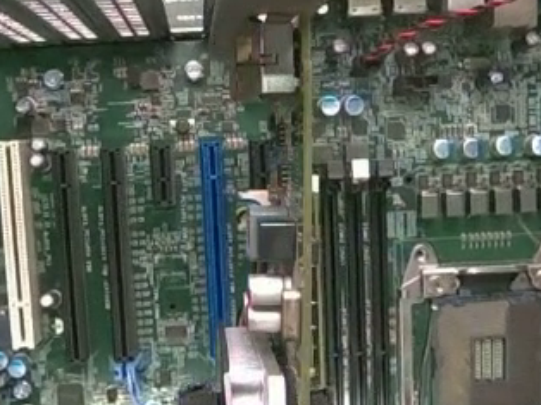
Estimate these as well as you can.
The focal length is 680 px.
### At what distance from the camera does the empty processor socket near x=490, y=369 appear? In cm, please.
30.4 cm

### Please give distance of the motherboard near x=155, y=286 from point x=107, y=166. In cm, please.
5.6 cm

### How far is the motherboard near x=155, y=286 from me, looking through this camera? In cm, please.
28.8 cm

